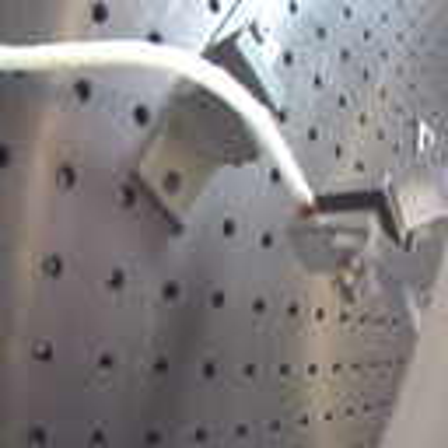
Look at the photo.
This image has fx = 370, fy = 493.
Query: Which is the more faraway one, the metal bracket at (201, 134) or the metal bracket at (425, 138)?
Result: metal bracket at (425, 138)
